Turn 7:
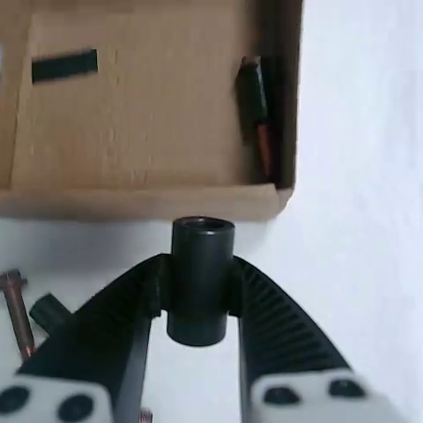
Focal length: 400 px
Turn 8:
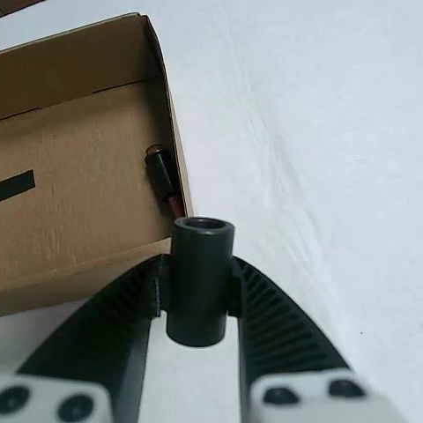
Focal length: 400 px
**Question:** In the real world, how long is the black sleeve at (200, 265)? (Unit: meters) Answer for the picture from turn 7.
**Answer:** 0.043

